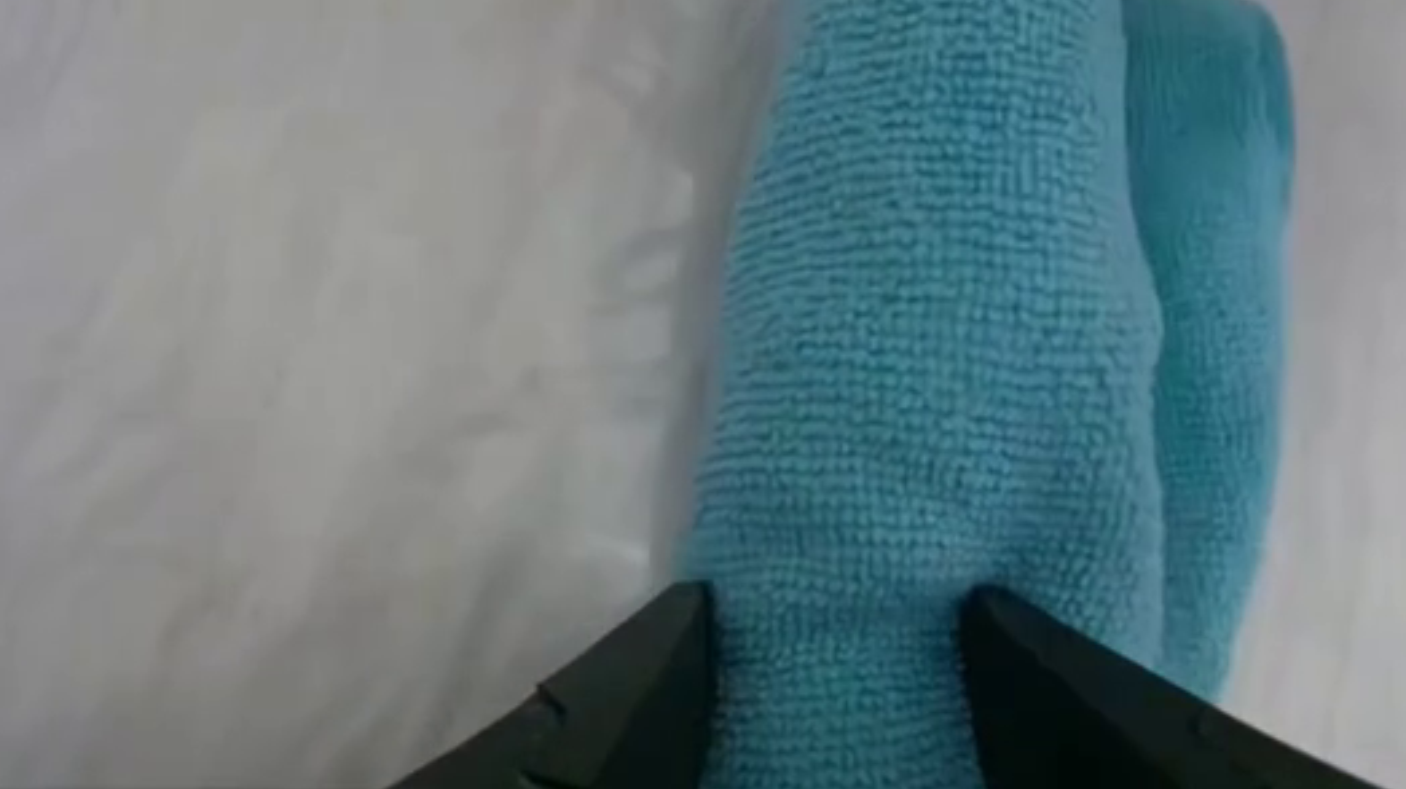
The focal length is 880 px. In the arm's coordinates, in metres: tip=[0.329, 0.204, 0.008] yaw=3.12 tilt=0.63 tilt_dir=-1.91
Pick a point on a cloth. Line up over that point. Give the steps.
Cloth: at (932, 436)
Where the gripper would land: (840, 613)
Offset right in the image ≈ 0.004 m
Offset up in the image ≈ 0.018 m
Image right, in the arm's axes = (cos(yaw), sin(yaw)) = (cos(3.12), sin(3.12)) = (-1.000, 0.022)
Image up, in the arm's axes = (-sin(yaw), cos(yaw)) = (-0.022, -1.000)
Move = offset right * image right + offset up * image up = 0.004 * (-1.000, 0.022) + 0.018 * (-0.022, -1.000) = (-0.004, -0.018) m
Target = tip + move = (0.329, 0.204) + (-0.004, -0.018) = (0.325, 0.186) m
Length of the move = sqrt((-0.004)^2 + (-0.018)^2) = 0.018 m
Lined up before moving (within 0.02 m)? 0.018 < 0.02, so yes
